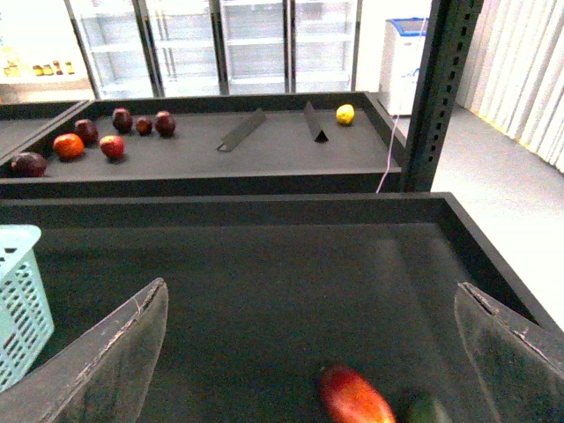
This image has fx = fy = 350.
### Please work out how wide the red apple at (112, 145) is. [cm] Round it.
About 8 centimetres

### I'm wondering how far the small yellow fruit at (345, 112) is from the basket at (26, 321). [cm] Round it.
About 116 centimetres

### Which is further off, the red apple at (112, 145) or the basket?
The red apple

